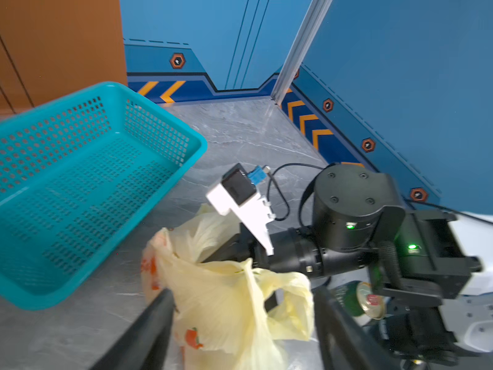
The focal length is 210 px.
Quick sanity check: is the bag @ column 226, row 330 closer than 300 millimeters to the end effector tips?
yes
